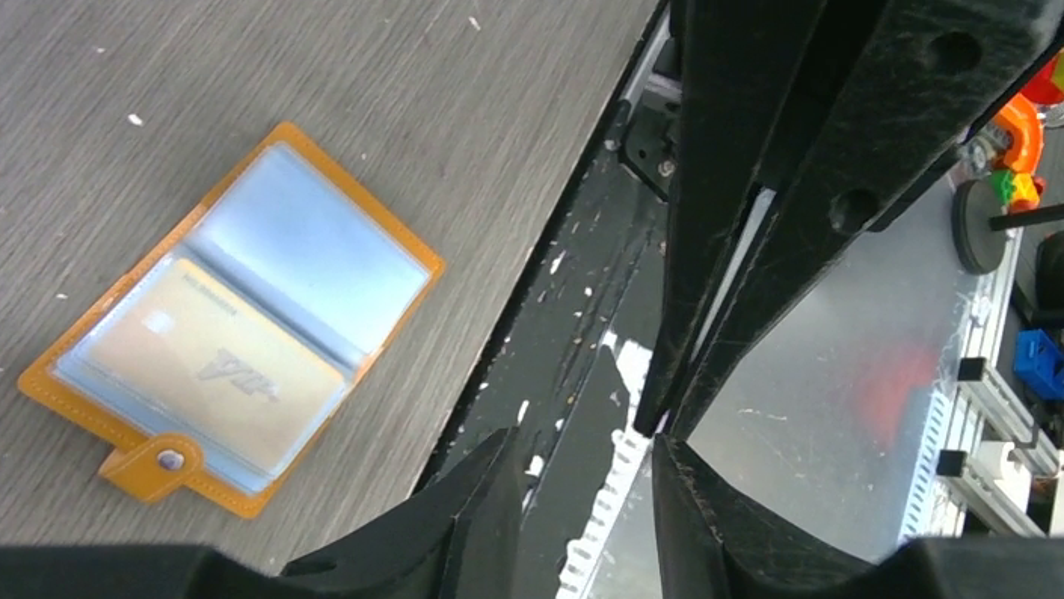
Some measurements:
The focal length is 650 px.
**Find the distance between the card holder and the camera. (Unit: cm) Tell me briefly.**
The depth at the card holder is 27.9 cm.

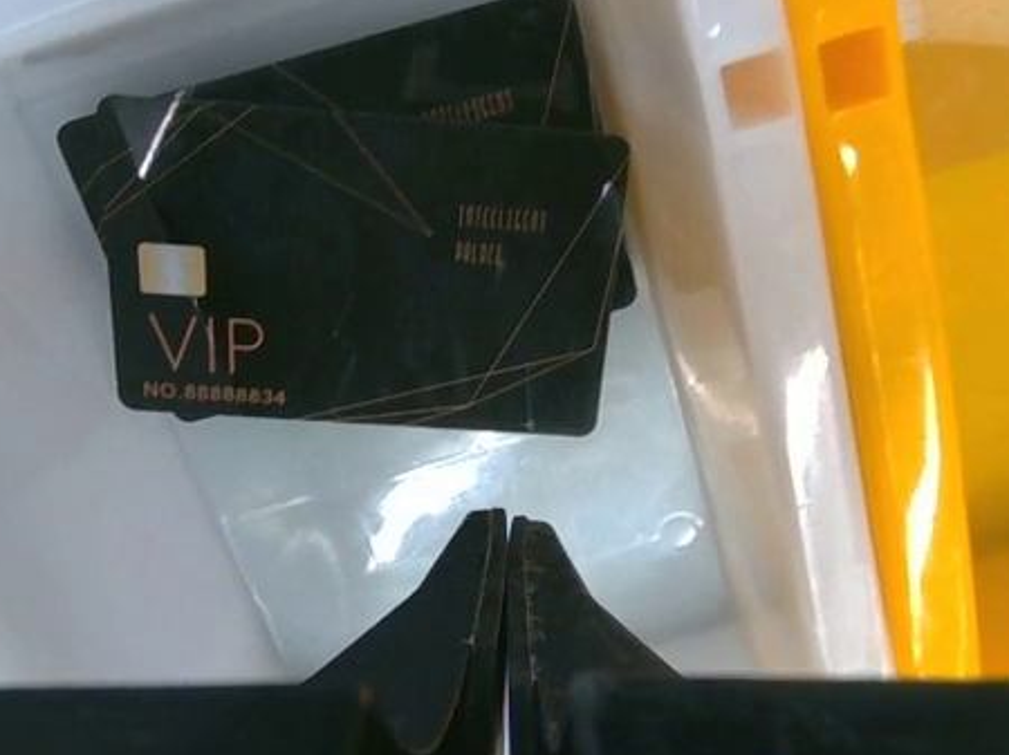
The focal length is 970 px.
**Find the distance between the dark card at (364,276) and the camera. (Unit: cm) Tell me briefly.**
The depth at the dark card at (364,276) is 16.5 cm.

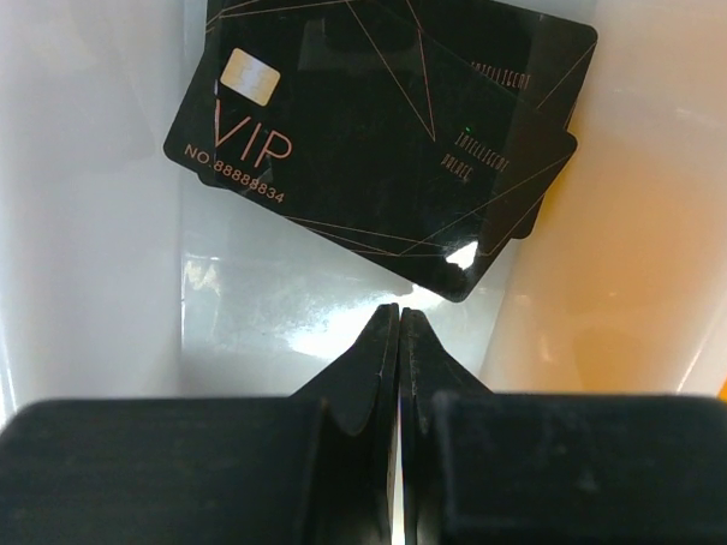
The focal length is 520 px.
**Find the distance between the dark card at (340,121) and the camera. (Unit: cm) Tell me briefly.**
The depth at the dark card at (340,121) is 12.0 cm.

